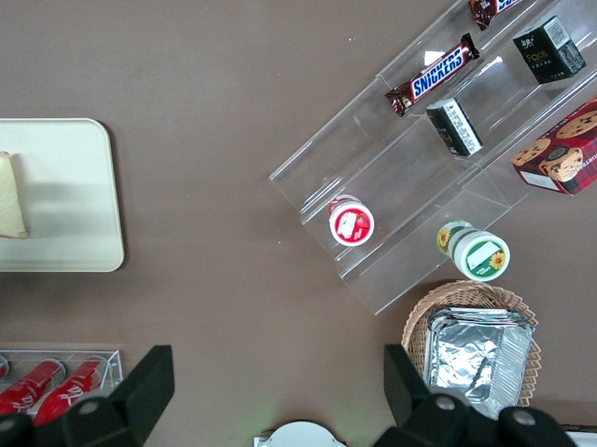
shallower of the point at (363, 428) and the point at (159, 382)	point at (159, 382)
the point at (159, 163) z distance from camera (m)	0.604
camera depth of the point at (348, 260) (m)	0.612
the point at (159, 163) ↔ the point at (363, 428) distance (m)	0.625
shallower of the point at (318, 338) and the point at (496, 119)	point at (496, 119)
